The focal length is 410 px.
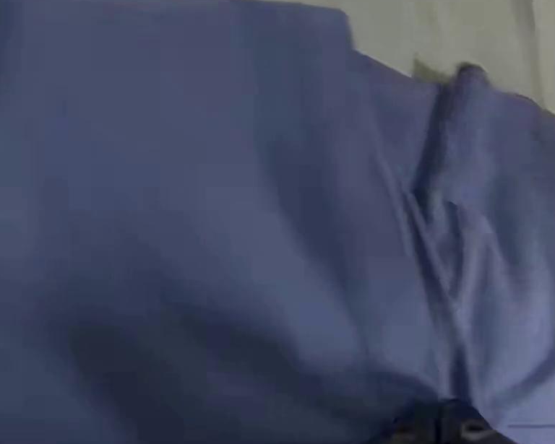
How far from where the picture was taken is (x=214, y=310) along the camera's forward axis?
9.9cm

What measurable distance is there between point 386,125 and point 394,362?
0.266ft

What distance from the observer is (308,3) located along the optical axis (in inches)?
6.02

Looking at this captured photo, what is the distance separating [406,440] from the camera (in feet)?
0.251

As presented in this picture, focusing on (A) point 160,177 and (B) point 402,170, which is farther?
(B) point 402,170

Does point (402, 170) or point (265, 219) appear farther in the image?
point (402, 170)

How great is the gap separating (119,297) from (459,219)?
0.112 meters

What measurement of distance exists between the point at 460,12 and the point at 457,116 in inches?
3.66

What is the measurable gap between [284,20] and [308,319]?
0.100m

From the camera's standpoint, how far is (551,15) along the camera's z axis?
0.837 feet

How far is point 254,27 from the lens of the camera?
0.133 meters

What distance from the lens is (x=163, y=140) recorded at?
0.113 meters

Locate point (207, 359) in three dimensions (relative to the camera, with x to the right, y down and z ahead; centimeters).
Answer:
(-1.8, 3.2, 9.7)

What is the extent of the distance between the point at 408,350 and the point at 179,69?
0.354 ft

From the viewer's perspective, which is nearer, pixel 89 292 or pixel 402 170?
pixel 89 292

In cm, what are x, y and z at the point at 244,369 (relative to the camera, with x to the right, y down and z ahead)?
(-1.0, 3.6, 9.9)

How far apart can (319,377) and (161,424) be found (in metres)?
0.043

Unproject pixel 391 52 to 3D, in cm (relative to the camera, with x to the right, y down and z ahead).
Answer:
(4.5, -7.4, 16.5)

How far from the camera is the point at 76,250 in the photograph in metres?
0.100

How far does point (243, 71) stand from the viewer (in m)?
0.127

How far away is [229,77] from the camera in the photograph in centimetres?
12.5
